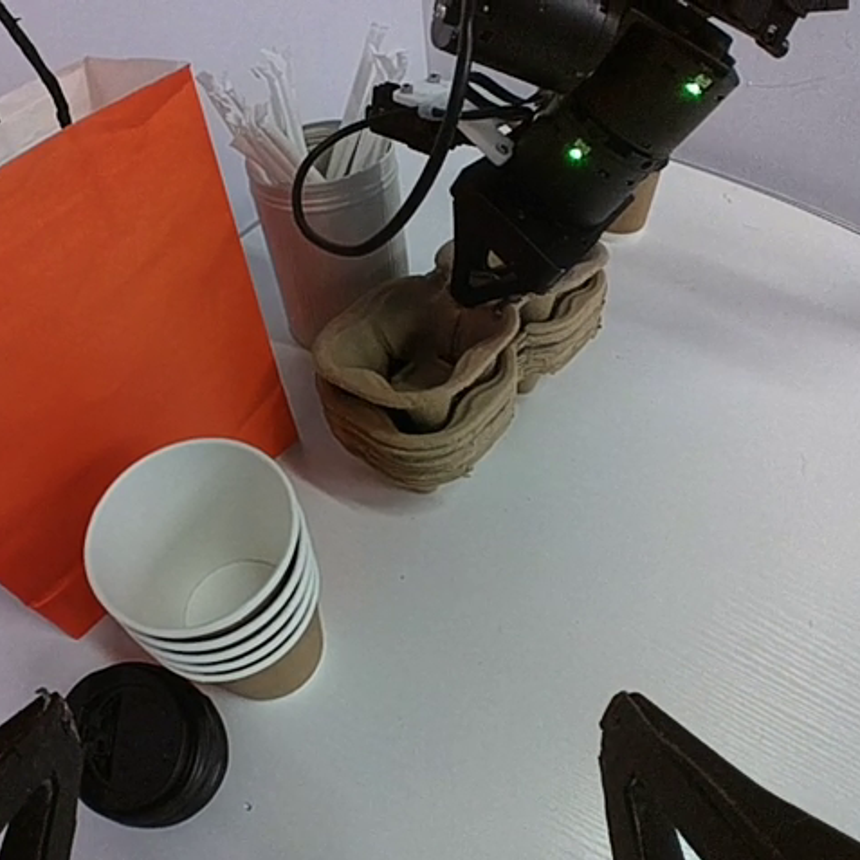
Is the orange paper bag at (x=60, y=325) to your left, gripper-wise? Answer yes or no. Yes
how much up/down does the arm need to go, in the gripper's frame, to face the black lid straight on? Just 6.9 inches down.
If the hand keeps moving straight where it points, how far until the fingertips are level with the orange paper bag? 7.1 inches from the fingertips.
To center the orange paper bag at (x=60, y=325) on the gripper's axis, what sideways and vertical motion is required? Go 4.9 inches to the left and 0.8 inches up.
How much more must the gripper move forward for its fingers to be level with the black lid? About 4.3 inches.
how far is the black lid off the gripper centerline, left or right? My estimate is 3.7 inches to the left.
